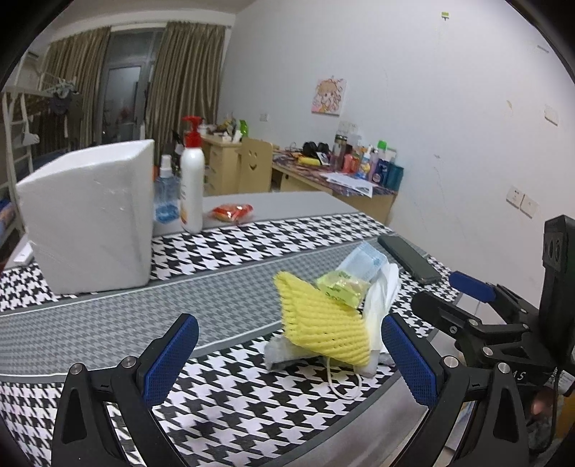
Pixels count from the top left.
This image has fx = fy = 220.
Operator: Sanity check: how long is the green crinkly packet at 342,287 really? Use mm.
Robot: 47 mm
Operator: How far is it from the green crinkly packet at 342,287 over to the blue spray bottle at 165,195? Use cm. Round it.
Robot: 35 cm
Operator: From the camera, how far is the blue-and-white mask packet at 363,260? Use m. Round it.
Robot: 0.26 m
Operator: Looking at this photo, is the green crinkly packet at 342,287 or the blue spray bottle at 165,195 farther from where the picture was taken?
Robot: the blue spray bottle
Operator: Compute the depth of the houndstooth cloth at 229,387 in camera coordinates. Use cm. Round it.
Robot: 16 cm
